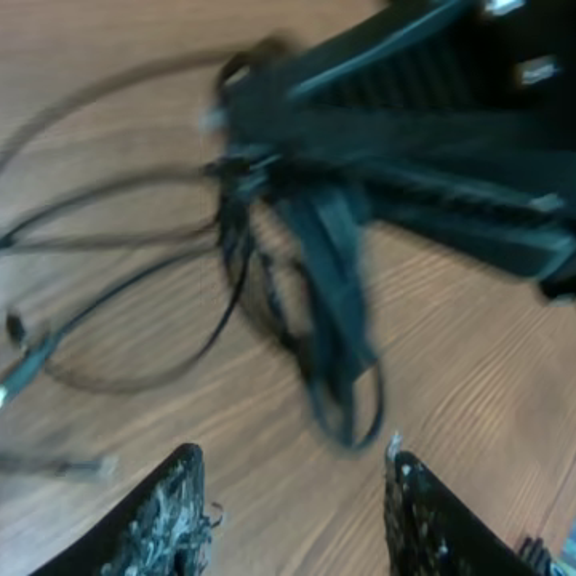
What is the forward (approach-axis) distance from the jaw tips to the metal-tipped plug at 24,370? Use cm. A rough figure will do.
21 cm more.
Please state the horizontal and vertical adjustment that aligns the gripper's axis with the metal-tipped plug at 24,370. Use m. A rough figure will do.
The gripper should go 0.19 m to the left and 0.13 m down.
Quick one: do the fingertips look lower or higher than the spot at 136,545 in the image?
The fingertips are higher in the image.
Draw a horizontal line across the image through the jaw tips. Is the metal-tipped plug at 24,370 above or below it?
The metal-tipped plug at 24,370 appears above the jaw tips in the image.
